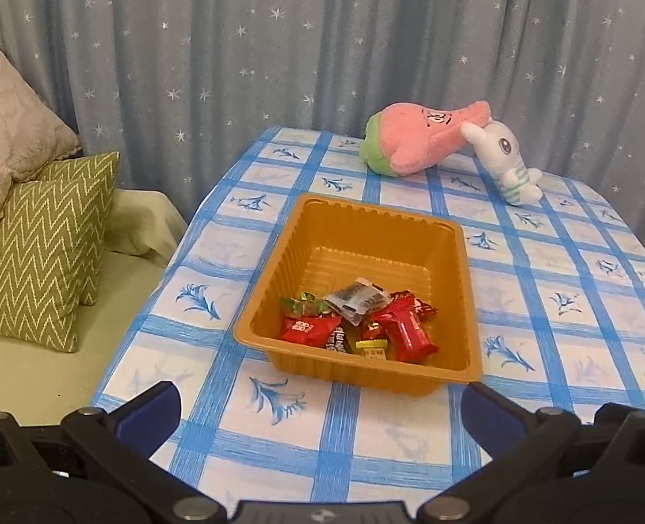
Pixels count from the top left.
Looking at the white bunny plush seen at (505, 161) and the orange plastic tray seen at (379, 227), the one further back is the white bunny plush.
The distance from the camera to pixel (306, 230) is 543 mm.
The z-distance from the camera to the starry curtain seen at (333, 20) is 841 mm.
The camera sees the pink plush seen at (419, 144) at a depth of 700 mm.
The depth of pixel (643, 23) is 688 mm.
Of the two, pixel (96, 377) and pixel (291, 79), the one nearest the camera is pixel (96, 377).
